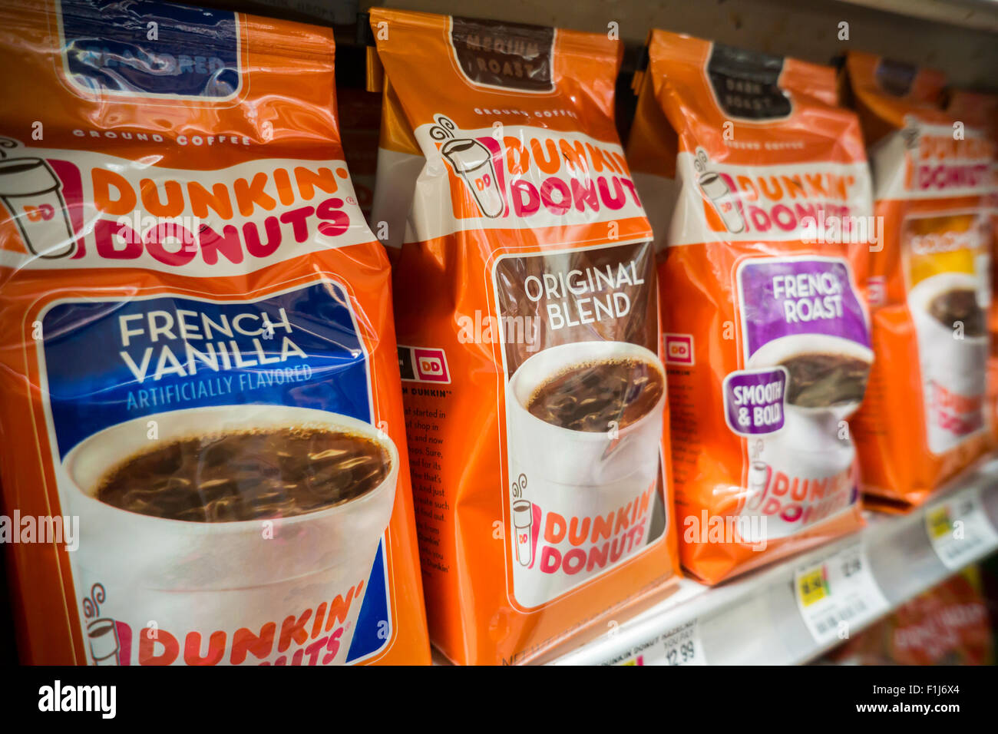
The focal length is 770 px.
In the real world, the longest dimension of the dunkin' donuts coffee bag located at 520,335 is about 9.1 inches.
The breadth of the dunkin' donuts coffee bag located at 520,335 is about 3.7 inches.
The z-distance from the camera to the dunkin' donuts coffee bag located at 520,335 is 10.8 inches.
